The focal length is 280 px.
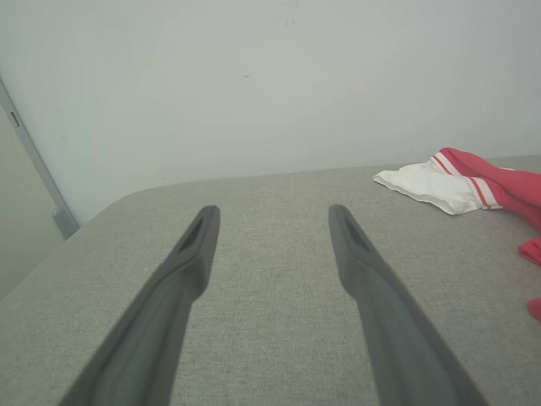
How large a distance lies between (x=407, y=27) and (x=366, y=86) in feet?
0.444

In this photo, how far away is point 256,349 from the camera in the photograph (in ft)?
0.720

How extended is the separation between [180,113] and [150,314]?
0.673 meters

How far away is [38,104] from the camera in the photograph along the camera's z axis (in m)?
0.686

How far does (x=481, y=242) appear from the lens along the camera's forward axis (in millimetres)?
268

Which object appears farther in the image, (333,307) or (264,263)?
(264,263)

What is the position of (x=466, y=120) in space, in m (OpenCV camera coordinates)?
(0.454, -0.192, 0.603)

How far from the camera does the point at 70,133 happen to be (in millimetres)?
719

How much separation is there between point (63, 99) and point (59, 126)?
0.257ft

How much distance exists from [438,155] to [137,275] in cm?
45.4

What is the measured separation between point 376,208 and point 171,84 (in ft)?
1.771

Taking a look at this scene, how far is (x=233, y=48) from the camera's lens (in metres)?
0.580

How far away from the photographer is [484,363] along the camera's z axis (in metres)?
0.182

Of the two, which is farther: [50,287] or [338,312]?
[50,287]

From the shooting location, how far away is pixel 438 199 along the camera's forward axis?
1.084ft

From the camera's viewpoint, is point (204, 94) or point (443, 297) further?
point (204, 94)

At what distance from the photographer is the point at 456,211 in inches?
12.20

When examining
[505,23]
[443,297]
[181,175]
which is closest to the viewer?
[443,297]

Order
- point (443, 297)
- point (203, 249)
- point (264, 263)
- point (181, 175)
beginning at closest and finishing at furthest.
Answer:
point (203, 249)
point (443, 297)
point (264, 263)
point (181, 175)

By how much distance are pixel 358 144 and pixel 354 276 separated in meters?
0.634

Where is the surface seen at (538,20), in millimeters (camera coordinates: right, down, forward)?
(542, -369, 487)

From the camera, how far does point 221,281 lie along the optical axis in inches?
11.16

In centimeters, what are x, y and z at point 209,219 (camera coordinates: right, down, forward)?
(-2.1, 0.5, 9.5)
